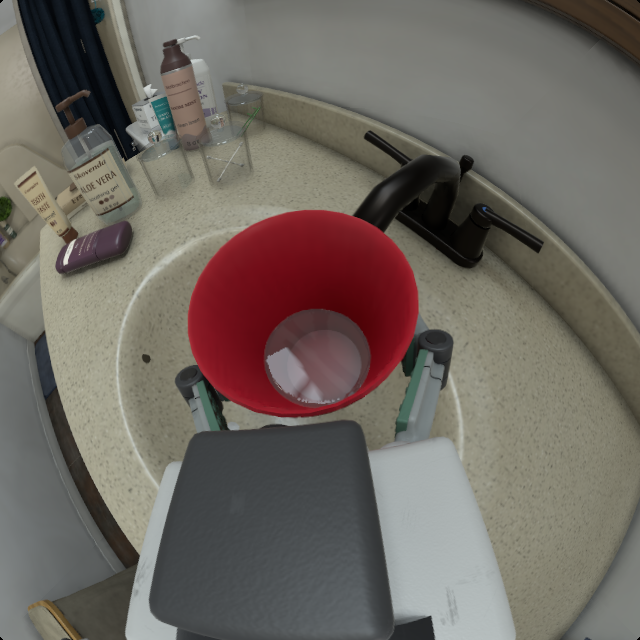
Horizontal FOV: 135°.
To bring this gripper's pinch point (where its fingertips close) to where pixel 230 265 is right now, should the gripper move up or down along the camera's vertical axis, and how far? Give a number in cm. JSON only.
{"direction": "up", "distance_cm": 3.2}

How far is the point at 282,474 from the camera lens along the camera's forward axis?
0.034m

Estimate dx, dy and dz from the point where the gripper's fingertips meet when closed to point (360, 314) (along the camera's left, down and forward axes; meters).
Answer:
(-0.032, -0.007, 0.022)

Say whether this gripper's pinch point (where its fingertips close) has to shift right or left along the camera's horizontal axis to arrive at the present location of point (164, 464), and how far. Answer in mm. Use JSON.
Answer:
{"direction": "left", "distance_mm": 158}

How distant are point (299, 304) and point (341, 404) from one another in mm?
113

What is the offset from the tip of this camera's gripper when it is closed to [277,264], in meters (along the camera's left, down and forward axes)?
(0.020, -0.036, -0.002)

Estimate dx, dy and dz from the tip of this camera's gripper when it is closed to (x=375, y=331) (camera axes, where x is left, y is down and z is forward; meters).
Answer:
(-0.040, 0.004, 0.009)

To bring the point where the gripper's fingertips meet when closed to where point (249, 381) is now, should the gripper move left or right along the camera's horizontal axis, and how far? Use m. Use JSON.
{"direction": "left", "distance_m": 0.032}

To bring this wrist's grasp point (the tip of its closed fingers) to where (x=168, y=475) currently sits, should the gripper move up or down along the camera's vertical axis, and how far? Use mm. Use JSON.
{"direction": "down", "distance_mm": 37}

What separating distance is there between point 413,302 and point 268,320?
10.7 centimetres

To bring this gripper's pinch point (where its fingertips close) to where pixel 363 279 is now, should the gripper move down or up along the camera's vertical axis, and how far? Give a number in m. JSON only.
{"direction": "up", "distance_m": 0.026}

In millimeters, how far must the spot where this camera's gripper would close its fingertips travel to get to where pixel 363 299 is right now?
37

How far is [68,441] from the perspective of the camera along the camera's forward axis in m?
0.879

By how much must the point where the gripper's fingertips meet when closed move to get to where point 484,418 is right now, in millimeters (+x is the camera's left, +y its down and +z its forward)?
(-174, 98, 73)

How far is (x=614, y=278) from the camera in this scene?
189 millimetres

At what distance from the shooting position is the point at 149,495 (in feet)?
0.628

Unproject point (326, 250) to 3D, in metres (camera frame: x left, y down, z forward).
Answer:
(-0.004, -0.039, 0.150)

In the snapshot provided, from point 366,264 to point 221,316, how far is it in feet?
0.267

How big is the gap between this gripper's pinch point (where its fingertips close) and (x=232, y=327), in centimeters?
4.5

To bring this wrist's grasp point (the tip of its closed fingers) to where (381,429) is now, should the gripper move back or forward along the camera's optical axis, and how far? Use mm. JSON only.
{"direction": "forward", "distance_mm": 152}
